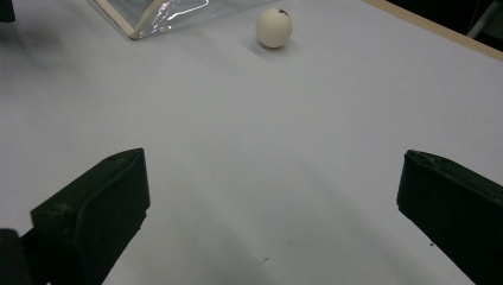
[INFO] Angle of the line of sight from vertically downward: 39°
